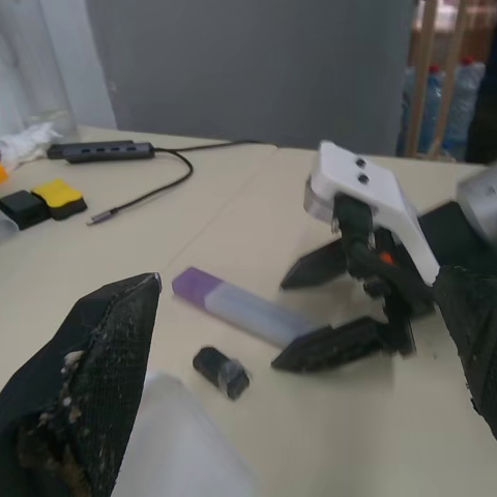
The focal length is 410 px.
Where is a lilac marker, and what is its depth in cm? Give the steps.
Location: (268, 321)
Endpoints: (235, 324), (249, 293)
Span in pixels = √((249 − 235)² + (324 − 293)²) = 34 px
Physical span ≈ 2.5 cm
Depth = focal length × physical span / span in pixels = 410 × 2.5 / 34 = 30.1 cm
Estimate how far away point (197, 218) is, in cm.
42.2
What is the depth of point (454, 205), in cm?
22.6
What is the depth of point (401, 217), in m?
0.195
